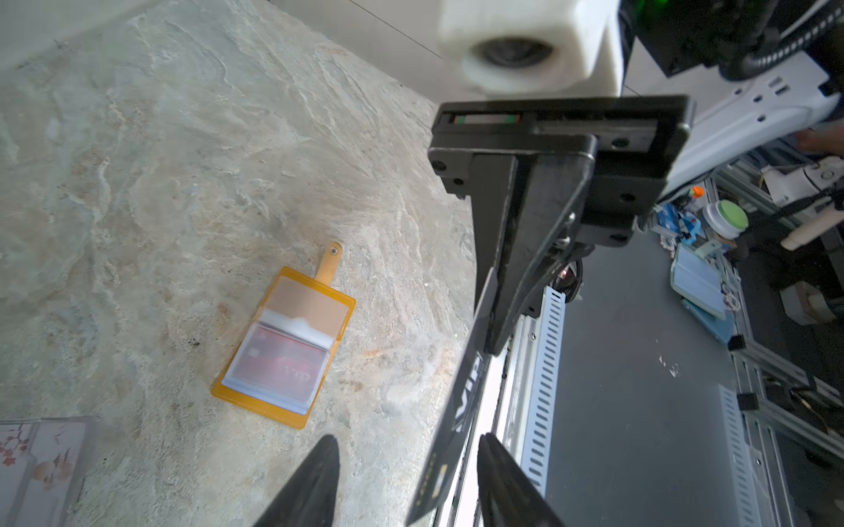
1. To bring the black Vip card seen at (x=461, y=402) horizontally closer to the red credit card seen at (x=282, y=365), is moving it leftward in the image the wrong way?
no
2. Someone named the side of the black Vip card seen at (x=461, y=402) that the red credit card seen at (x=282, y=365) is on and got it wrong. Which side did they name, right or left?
right
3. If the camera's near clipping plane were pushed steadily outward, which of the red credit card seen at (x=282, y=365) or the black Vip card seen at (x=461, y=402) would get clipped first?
the black Vip card
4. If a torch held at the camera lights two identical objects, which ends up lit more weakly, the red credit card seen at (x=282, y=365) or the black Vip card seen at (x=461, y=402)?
the red credit card
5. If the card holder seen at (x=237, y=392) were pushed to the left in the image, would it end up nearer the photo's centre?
no
